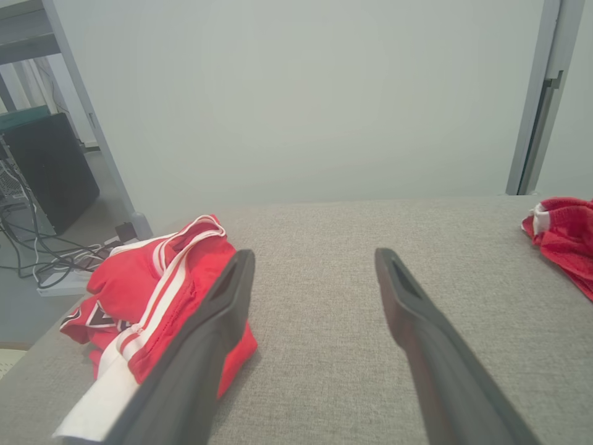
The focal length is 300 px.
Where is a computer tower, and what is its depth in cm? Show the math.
Location: (41, 152)
Endpoints: (10, 128), (60, 234)
Size in the image = √((60 - 10)² + (234 - 128)²) = 117 px
Actual size ≈ 43.3 cm
Distance = focal length · actual size / size in the image = 300 · 43.3 / 117 = 111.0 cm
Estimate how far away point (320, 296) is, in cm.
26.5
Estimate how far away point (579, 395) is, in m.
0.18
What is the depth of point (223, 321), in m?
0.07
